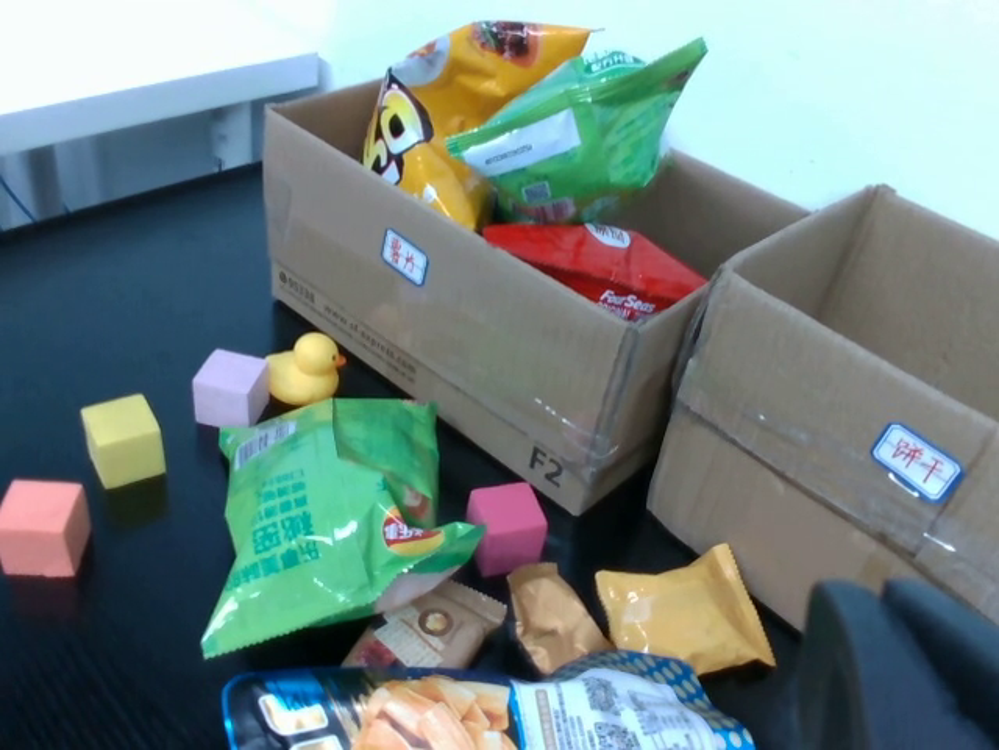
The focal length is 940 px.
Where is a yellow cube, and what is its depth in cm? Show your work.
Position in the image: (122, 428)
Edges: (114, 401), (134, 481)
Span in pixels = √((134 − 114)² + (481 − 401)²) = 82 px
Physical span ≈ 4.9 cm
Depth = focal length × physical span / span in pixels = 940 × 4.9 / 82 = 56.2 cm
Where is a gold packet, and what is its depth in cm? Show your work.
Position in the image: (556, 628)
Edges: (519, 640), (578, 599)
Span in pixels = √((578 − 519)² + (640 − 599)²) = 72 px
Physical span ≈ 3.9 cm
Depth = focal length × physical span / span in pixels = 940 × 3.9 / 72 = 50.9 cm
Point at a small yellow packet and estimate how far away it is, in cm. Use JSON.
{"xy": [692, 613], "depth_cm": 52.4}
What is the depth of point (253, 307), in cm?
70.8
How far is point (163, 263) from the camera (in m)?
0.729
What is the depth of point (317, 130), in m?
0.669
